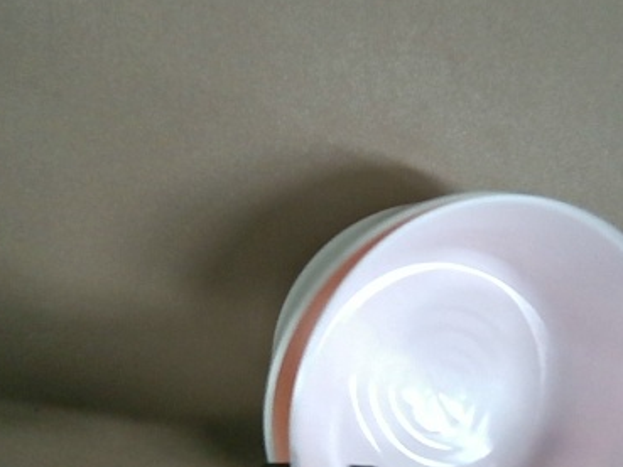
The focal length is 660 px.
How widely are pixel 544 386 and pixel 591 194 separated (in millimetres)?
71

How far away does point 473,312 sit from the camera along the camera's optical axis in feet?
0.668

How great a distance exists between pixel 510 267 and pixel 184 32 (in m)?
0.117

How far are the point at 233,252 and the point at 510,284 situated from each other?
0.285 feet

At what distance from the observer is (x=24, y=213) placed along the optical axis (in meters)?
0.187

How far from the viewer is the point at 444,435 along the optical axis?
0.207 m

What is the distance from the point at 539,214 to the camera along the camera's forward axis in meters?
0.174

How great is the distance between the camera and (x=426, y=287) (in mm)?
201

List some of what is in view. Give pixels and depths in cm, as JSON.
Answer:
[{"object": "pink bowl", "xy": [509, 397], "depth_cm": 20.7}]

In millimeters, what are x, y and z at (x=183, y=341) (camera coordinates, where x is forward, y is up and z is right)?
(205, -34, -39)

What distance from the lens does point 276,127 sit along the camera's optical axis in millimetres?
198

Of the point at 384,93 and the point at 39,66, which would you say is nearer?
the point at 39,66

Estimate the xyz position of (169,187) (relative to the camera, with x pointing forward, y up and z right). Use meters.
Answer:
(0.195, 0.013, -0.041)

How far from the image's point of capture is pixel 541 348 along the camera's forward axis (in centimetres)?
20.6

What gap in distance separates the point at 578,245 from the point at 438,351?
55 millimetres

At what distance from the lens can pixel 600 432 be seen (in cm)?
19.6
